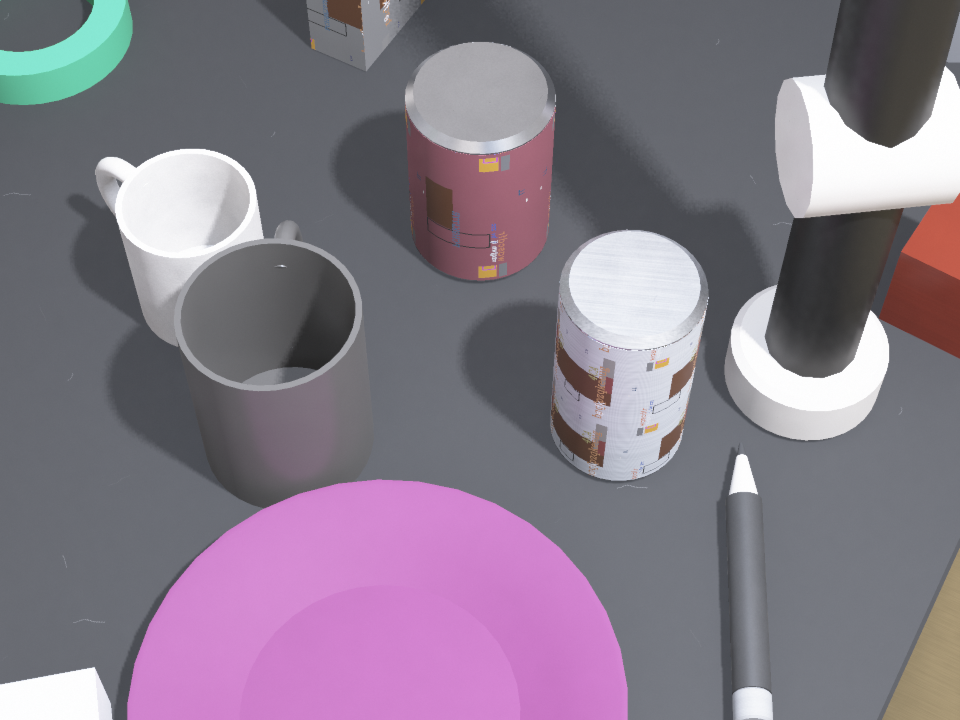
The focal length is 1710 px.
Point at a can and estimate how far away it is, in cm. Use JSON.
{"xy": [480, 159], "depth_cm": 82.0}
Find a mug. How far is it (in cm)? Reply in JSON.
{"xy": [177, 221], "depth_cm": 89.2}
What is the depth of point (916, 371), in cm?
87.5
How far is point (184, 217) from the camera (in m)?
0.892
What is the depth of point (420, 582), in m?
0.801
